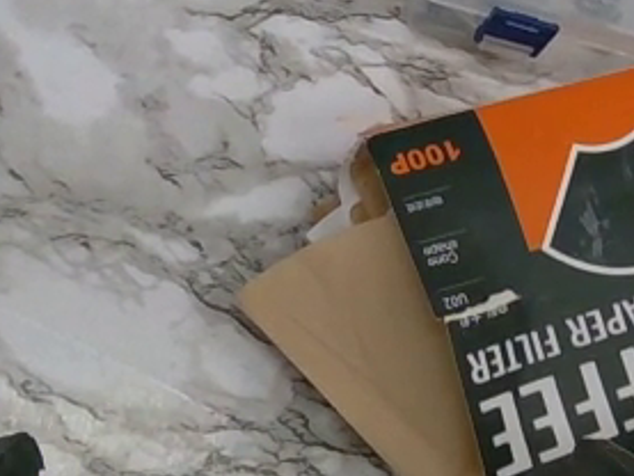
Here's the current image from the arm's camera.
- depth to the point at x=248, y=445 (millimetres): 325
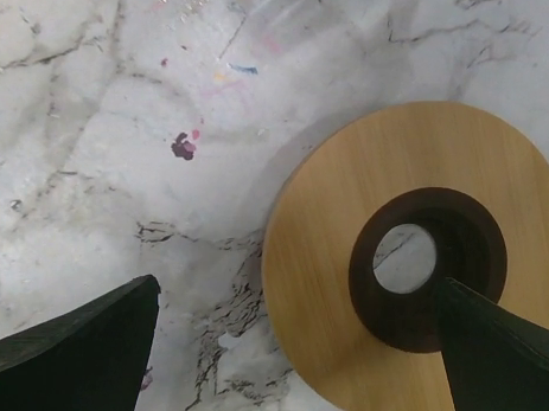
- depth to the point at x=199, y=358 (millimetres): 183
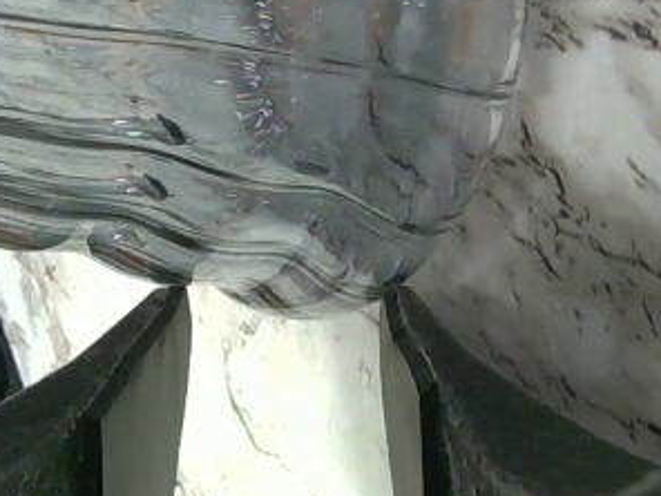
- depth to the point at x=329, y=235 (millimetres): 133
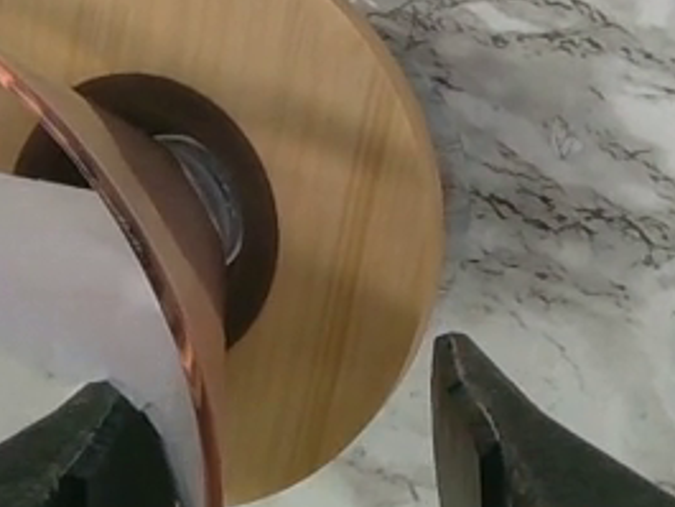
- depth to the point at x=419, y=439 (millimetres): 306
